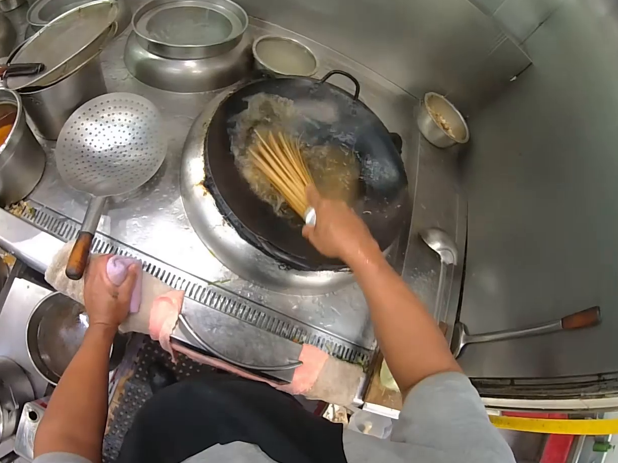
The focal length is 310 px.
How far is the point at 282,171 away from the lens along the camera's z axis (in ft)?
1.910

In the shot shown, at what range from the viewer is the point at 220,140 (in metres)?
0.562

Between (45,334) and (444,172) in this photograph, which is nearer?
(45,334)

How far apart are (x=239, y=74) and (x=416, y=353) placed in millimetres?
796

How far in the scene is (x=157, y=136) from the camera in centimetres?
60.2

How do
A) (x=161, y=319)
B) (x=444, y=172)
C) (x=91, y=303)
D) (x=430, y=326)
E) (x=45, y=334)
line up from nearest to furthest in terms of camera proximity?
(x=430, y=326)
(x=91, y=303)
(x=161, y=319)
(x=45, y=334)
(x=444, y=172)

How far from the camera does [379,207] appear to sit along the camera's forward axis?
69.4 centimetres

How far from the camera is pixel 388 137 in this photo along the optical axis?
713mm

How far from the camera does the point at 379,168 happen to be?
72.3 cm

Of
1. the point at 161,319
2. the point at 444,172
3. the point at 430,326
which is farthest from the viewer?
the point at 444,172

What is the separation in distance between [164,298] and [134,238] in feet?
0.560

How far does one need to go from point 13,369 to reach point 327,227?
120.4 centimetres

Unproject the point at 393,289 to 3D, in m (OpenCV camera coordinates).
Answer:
(0.114, 0.072, 0.396)

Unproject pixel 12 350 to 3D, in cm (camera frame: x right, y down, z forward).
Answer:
(-107.1, 42.4, 68.4)

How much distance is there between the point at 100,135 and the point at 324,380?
74.0 centimetres

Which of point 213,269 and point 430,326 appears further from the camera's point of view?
point 213,269

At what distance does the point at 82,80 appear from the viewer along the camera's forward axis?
491mm

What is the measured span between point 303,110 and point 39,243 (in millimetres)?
662

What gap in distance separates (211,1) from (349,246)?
82.4cm

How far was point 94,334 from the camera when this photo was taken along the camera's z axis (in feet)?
1.245

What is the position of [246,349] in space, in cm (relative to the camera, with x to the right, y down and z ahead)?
(-11.1, 21.9, 53.8)

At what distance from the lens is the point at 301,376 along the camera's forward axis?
0.561 meters
